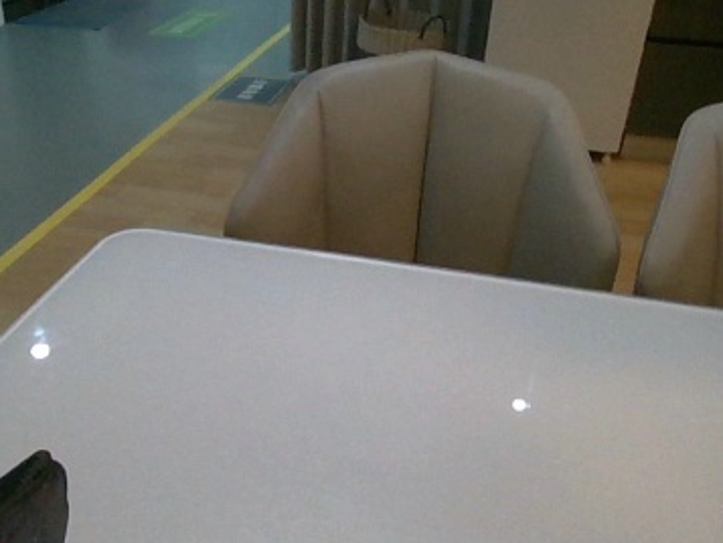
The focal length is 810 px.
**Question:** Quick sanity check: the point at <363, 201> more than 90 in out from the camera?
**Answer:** no

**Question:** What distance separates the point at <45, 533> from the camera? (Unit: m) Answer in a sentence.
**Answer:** The camera sees the point at <45, 533> at a depth of 0.089 m.

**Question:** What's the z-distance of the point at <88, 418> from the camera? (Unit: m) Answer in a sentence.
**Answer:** The point at <88, 418> lies at roughly 0.613 m from the camera.

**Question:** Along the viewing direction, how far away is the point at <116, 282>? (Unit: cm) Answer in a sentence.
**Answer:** The camera is separated from the point at <116, 282> by 80.8 cm.

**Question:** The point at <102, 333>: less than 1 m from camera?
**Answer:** yes

